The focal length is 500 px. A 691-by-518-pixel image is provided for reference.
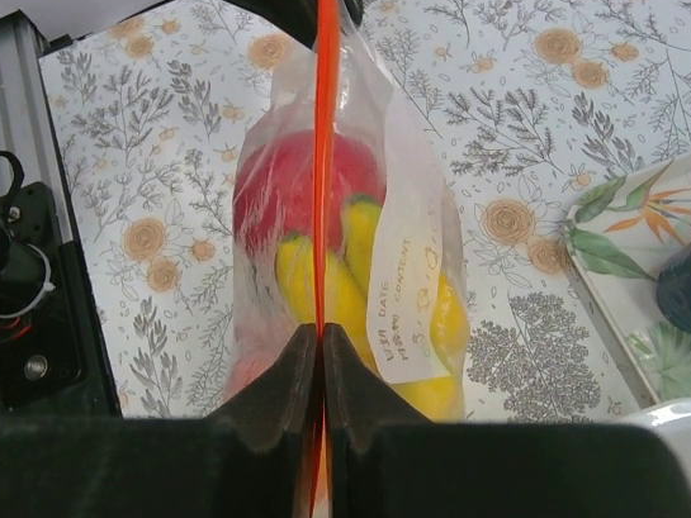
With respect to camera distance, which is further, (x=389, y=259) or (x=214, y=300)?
(x=214, y=300)

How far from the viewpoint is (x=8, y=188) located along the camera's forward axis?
46.2 cm

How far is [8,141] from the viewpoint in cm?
48.3

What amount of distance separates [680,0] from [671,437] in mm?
408

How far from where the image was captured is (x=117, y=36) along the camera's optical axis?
516mm

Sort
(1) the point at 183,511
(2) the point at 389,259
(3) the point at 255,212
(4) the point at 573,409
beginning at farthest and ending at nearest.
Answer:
(4) the point at 573,409, (3) the point at 255,212, (2) the point at 389,259, (1) the point at 183,511

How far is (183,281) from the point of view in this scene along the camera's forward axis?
1.331 ft

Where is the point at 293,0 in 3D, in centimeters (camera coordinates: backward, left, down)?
(-16.4, 1.7, -8.5)

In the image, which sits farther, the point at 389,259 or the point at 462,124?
the point at 462,124

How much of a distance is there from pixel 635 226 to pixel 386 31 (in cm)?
28.2

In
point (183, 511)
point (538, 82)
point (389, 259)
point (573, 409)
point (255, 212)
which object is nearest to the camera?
point (183, 511)

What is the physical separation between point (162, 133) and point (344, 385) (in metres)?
0.431

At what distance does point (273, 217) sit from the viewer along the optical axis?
0.682ft

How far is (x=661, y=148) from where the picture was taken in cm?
40.9

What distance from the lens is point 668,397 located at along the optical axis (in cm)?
33.7

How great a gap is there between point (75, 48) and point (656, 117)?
0.560 m

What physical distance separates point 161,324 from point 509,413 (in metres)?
0.271

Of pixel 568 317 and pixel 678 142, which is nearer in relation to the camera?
pixel 568 317

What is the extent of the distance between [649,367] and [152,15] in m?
0.559

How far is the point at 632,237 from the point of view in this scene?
0.380m

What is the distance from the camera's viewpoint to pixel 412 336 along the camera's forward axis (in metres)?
0.184

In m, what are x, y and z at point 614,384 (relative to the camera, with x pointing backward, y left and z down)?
(-0.347, -0.186, 0.087)

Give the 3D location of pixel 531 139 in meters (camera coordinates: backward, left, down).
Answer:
(-0.423, -0.155, -0.099)
